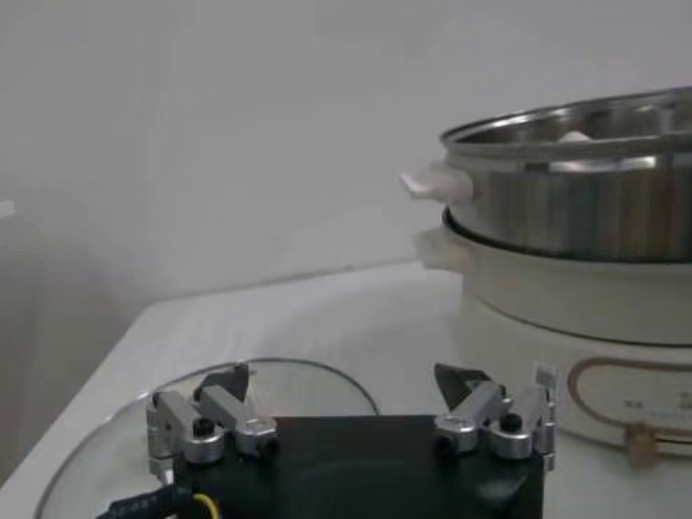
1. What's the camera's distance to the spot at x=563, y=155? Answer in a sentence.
The distance between the lens and the spot at x=563, y=155 is 11 inches.
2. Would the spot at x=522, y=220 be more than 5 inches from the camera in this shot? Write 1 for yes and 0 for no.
1
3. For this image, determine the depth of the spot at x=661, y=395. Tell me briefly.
The depth of the spot at x=661, y=395 is 12 inches.
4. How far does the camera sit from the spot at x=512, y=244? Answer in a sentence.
The picture puts the spot at x=512, y=244 at a depth of 13 inches.
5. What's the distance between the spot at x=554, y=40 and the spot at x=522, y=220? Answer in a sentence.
Between the spot at x=554, y=40 and the spot at x=522, y=220, the distance is 19 inches.
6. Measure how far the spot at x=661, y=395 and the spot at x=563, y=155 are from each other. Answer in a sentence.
From the spot at x=661, y=395 to the spot at x=563, y=155 it is 6 inches.
